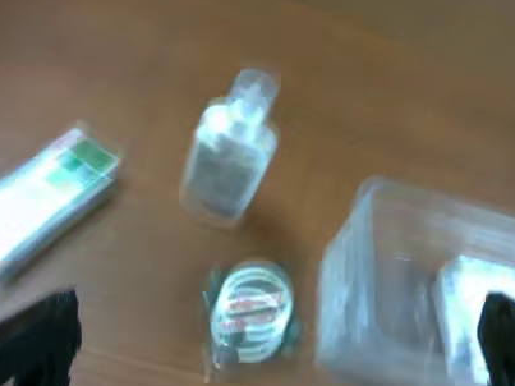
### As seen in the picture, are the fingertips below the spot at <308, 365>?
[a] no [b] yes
[a] no

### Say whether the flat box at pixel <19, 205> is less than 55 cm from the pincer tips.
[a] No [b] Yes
[b] Yes

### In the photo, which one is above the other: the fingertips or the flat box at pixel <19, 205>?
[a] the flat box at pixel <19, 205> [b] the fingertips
[a] the flat box at pixel <19, 205>

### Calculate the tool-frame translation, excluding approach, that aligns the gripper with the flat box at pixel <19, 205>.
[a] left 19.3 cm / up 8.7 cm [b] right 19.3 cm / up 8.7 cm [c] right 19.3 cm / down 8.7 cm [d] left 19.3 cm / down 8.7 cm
[d] left 19.3 cm / down 8.7 cm

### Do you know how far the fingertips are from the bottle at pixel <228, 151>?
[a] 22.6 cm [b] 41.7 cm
[a] 22.6 cm

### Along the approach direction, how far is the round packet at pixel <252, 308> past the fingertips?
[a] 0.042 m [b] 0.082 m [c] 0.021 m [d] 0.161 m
[d] 0.161 m

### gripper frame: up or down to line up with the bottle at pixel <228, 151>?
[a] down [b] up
[a] down

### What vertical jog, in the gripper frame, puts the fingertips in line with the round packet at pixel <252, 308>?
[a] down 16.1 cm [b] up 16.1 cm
[a] down 16.1 cm

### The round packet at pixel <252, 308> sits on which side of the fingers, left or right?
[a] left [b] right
[a] left

